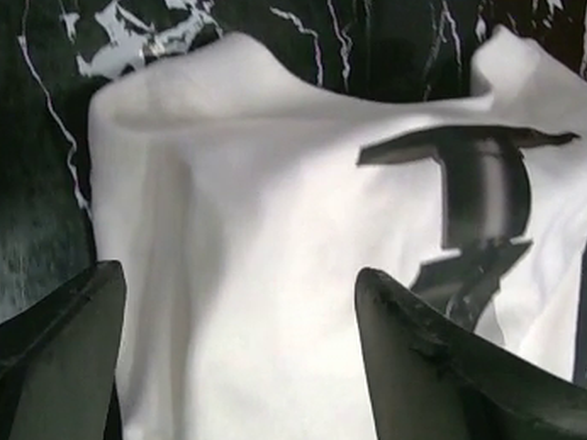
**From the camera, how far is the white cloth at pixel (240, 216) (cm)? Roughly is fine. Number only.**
17

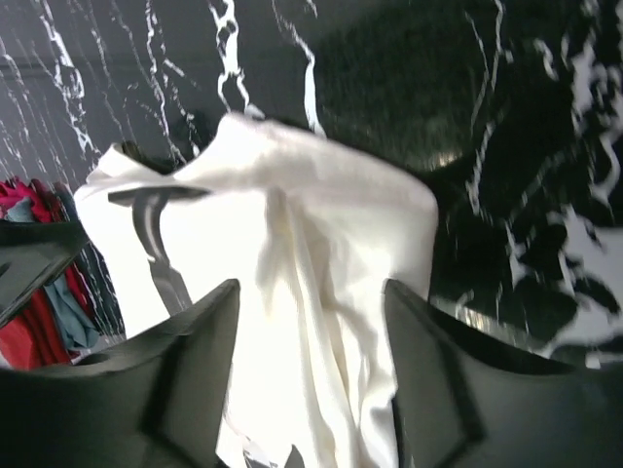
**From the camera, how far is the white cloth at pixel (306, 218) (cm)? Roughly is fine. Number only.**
15

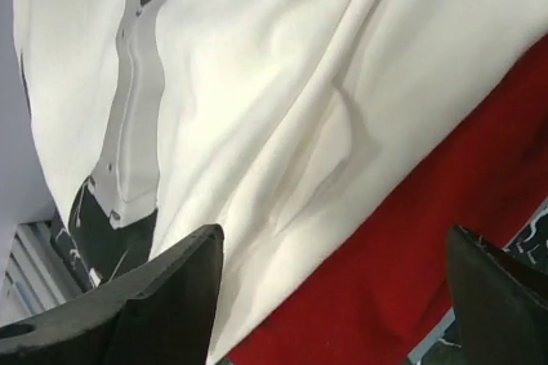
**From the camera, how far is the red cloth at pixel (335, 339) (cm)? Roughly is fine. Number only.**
19

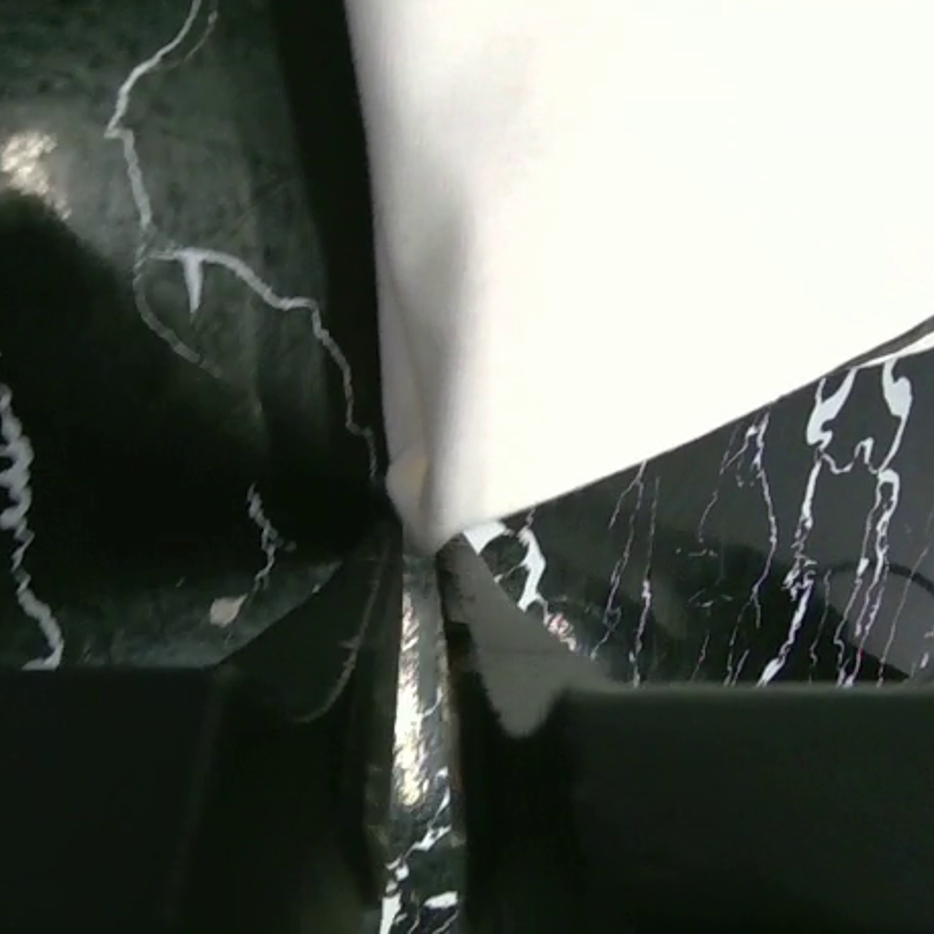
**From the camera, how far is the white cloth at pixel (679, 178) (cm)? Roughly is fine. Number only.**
14

